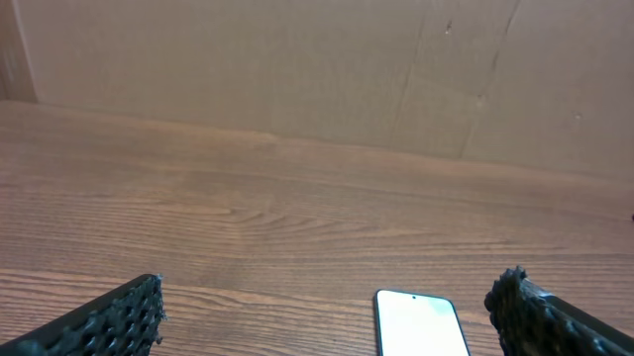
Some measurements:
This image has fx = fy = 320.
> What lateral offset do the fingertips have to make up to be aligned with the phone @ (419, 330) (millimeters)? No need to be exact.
That's 89 millimeters right.
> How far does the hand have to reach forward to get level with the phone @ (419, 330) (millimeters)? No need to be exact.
121 millimeters ahead.
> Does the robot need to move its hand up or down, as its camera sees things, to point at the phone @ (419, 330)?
That's a move down.
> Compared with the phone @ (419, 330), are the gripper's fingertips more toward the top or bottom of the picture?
The gripper's fingertips are nearer the top of the picture than the phone @ (419, 330).
